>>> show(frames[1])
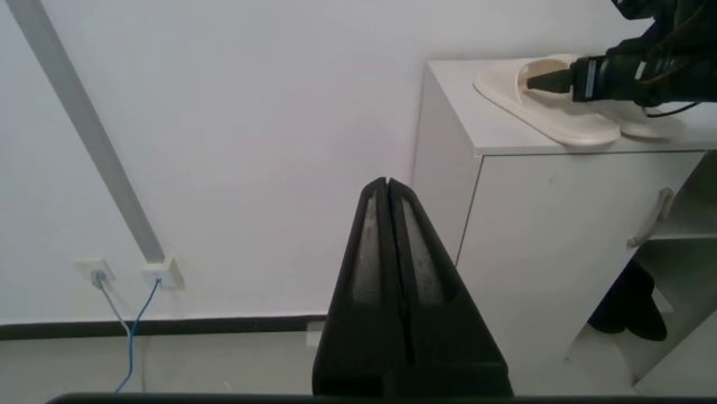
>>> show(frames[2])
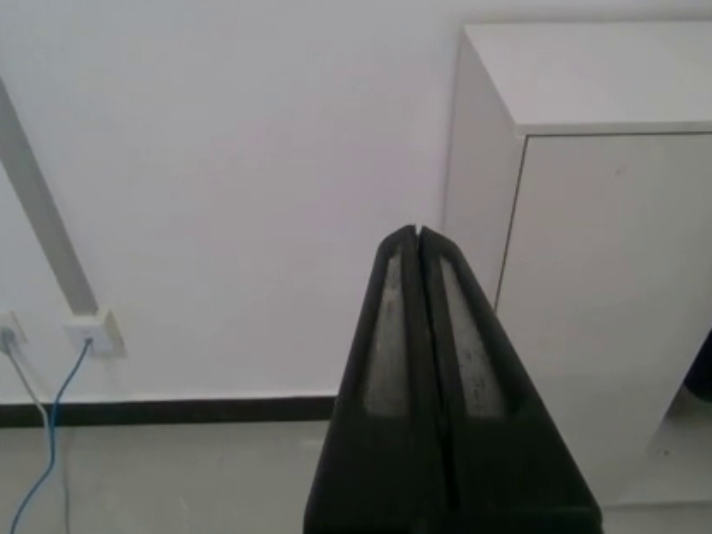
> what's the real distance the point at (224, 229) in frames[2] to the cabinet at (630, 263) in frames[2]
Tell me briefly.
That's roughly 58.3 cm.
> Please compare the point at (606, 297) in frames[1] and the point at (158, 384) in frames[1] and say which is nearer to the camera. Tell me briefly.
The point at (606, 297) in frames[1], I think.
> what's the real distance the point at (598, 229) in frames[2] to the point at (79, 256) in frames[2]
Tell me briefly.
Best guess: 77.5 cm.
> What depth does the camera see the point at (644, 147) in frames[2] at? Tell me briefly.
Its depth is about 47.3 cm.
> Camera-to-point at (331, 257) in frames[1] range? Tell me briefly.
The point at (331, 257) in frames[1] sits about 92.4 cm away.
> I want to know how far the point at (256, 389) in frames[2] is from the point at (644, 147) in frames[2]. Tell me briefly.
About 87.9 cm, straight-line.
